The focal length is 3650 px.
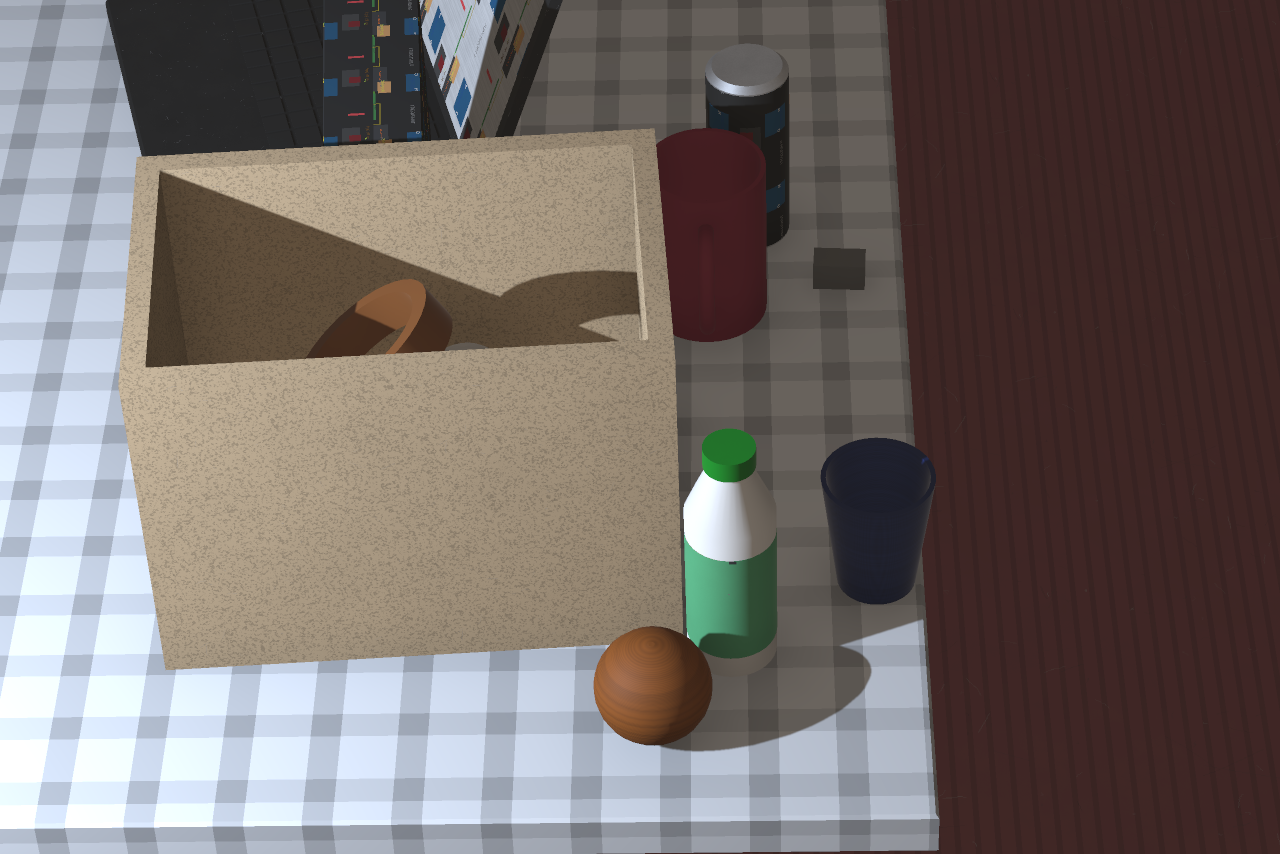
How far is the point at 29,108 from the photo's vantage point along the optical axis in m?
2.51

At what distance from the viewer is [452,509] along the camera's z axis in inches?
80.16

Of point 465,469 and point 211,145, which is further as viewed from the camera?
point 211,145

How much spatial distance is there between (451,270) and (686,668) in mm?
301

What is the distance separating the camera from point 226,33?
2549 mm

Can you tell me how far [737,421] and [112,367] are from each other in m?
0.40

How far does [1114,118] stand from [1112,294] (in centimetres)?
26.0

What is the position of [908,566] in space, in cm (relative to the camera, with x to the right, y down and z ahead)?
(15.6, 8.1, 211.6)

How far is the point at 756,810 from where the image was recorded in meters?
2.02

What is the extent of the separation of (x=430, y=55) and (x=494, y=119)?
148mm

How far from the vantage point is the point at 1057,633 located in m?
2.97

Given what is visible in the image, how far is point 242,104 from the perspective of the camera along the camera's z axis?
8.163 ft

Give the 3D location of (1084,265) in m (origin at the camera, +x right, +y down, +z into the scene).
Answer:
(0.404, -0.147, 3.314)

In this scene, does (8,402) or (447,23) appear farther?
(447,23)

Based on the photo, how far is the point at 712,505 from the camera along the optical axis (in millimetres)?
2016

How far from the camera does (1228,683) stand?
9.595 ft

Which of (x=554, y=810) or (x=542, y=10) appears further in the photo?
(x=542, y=10)
